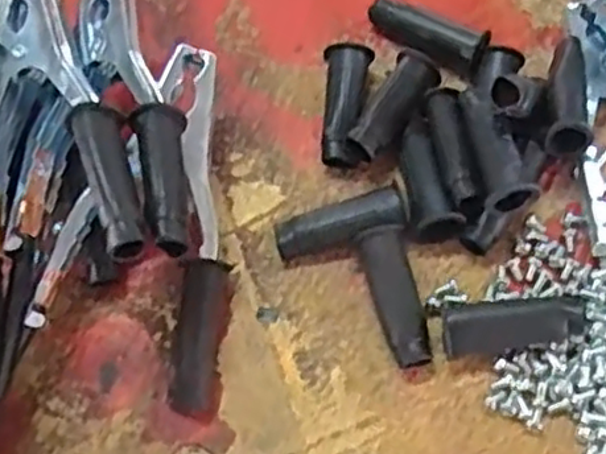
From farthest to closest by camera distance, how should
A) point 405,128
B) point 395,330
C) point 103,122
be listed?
point 405,128 > point 395,330 > point 103,122

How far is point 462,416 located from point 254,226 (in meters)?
0.128

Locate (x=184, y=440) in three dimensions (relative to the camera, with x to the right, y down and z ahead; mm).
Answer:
(-49, 89, 354)

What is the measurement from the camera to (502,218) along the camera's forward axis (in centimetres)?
37.6

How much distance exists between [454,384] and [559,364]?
0.046 meters

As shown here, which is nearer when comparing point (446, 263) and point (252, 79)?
point (446, 263)

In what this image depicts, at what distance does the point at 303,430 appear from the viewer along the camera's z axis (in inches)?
13.87

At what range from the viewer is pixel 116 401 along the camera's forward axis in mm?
359

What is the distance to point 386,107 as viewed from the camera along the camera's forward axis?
0.391 metres

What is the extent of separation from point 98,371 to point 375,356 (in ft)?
0.391

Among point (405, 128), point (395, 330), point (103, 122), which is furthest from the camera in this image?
point (405, 128)

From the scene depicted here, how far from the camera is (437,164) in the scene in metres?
0.378

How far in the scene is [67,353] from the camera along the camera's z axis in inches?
14.50

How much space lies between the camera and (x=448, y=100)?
39.1cm

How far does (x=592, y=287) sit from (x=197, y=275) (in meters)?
0.176

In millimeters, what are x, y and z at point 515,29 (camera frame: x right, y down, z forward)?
(115, -106, 431)

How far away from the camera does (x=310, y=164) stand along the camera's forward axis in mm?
400

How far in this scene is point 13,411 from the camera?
361 mm

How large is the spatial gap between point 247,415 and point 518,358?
11.9 cm

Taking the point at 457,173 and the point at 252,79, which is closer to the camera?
the point at 457,173

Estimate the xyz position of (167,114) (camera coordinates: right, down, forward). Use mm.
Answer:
(-56, -47, 341)

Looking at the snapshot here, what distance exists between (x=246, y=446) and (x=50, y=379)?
89 millimetres

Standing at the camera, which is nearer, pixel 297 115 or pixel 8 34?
pixel 8 34
